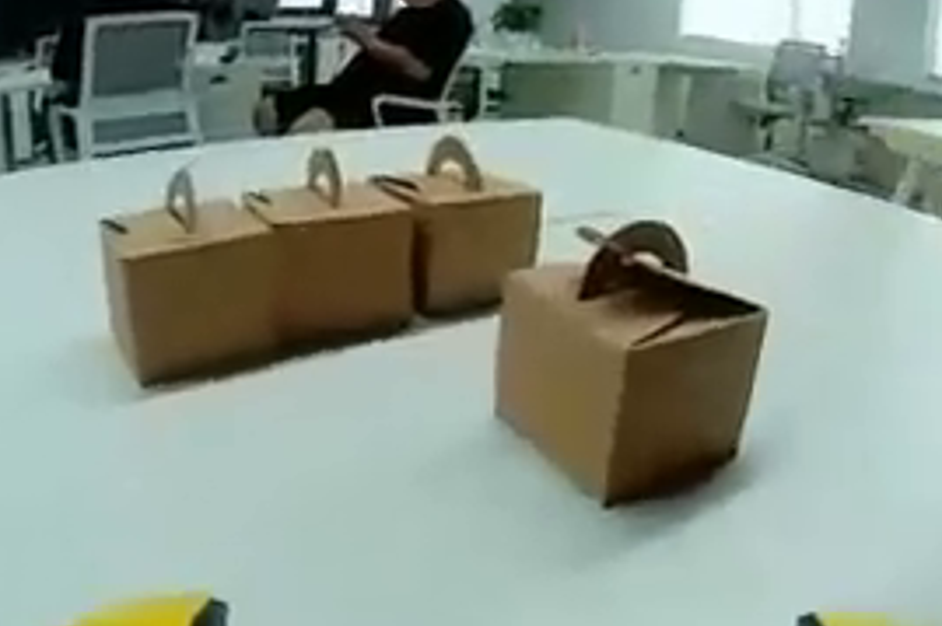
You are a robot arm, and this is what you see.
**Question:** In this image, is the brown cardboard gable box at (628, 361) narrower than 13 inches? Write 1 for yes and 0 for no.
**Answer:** 1

